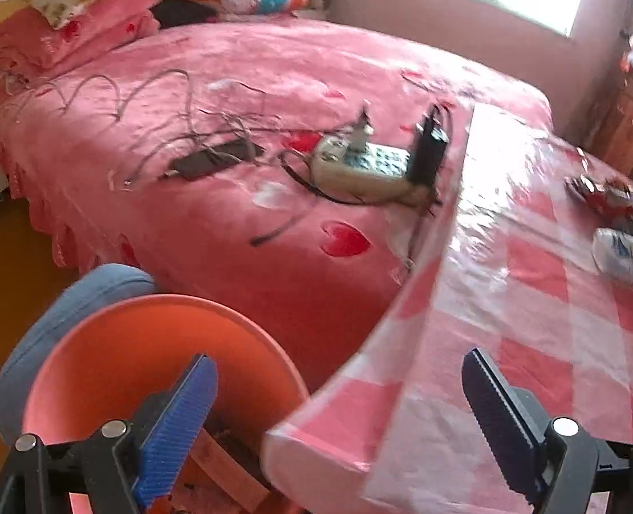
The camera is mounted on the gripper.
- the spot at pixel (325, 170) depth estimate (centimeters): 43.3
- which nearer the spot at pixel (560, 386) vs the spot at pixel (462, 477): spot at pixel (462, 477)
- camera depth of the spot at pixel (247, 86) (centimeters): 72.8
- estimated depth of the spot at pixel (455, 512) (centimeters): 11.0
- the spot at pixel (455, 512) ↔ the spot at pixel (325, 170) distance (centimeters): 39.2
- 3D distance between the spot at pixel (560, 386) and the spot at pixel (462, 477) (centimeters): 8.7
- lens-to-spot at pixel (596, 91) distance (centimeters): 172.4
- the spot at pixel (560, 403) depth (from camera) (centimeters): 14.7
